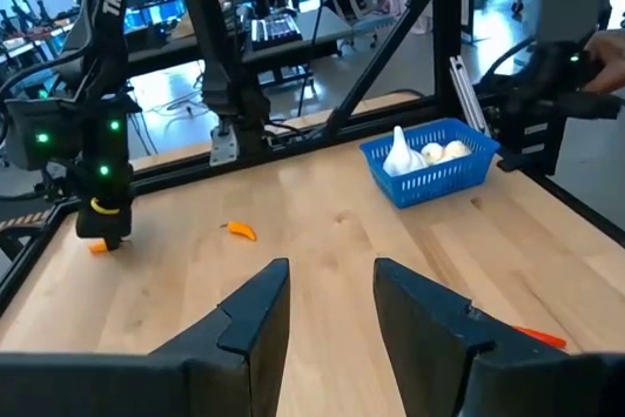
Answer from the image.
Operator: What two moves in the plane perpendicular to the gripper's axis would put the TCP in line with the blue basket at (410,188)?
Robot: Aligning the claw with the blue basket at (410,188) in the gripper's frame takes 12.8cm right and 7.7cm down.
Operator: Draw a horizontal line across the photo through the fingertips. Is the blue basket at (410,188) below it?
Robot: No.
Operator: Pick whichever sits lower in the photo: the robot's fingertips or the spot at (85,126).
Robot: The robot's fingertips are lower in the photo.
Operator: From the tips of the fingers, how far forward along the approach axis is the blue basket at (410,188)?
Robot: To be level with the blue basket at (410,188), the gripper must still advance 36.9cm.
